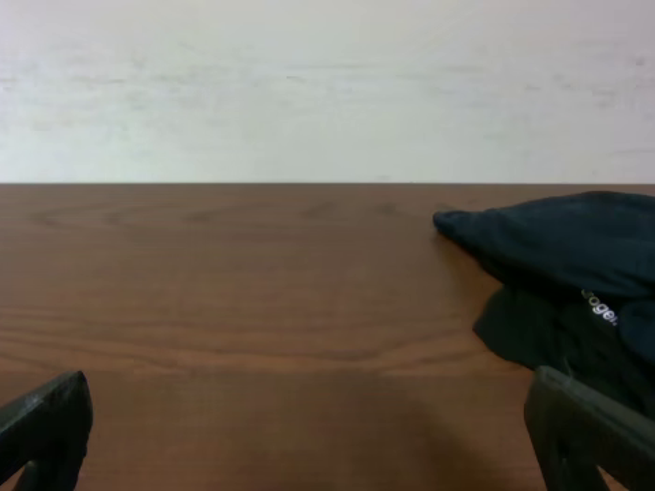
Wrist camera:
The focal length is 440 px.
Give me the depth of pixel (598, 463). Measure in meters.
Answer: 0.073
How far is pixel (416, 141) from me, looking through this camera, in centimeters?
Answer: 59.1
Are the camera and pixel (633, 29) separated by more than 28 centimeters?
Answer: Yes.
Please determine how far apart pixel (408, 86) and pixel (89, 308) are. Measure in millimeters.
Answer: 438
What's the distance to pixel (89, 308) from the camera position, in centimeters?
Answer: 37.5
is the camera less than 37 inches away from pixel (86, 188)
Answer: Yes.
